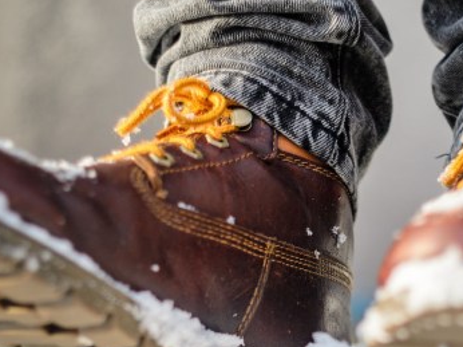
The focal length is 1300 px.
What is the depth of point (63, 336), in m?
0.633
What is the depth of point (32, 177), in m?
0.625
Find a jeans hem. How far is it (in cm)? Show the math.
Pixel: (296, 121)
Endpoints: (178, 63), (356, 169)
Apparent size = sqrt((356 - 178)^2 + (169 - 63)^2) = 207 px
Physical size: about 12.0 cm
Depth = focal length * physical size / apparent size = 1300 * 12.0 / 207 = 75.4 cm
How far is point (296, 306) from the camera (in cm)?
73.4
